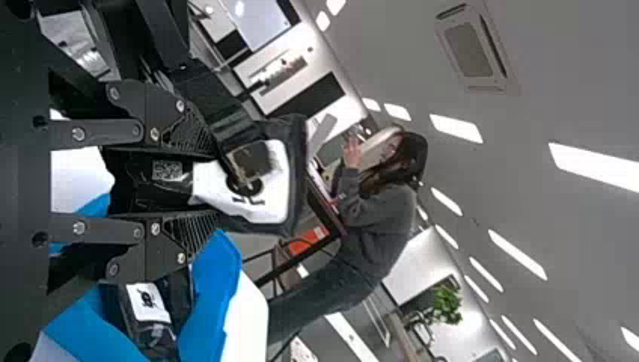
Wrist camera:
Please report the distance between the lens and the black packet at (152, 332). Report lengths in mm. From the viewpoint of this photo, the black packet at (152, 332) is 371 mm away.
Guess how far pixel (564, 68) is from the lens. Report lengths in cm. The distance between the lens and pixel (564, 68) is 222.8 cm.
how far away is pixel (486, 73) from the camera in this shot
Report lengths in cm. Pixel (486, 73) lies at roughly 298.7 cm from the camera.
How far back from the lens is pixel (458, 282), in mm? From where the picture was taken, pixel (458, 282) is about 7534 mm away.
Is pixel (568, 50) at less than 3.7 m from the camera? Yes.
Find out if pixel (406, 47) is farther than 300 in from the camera No.
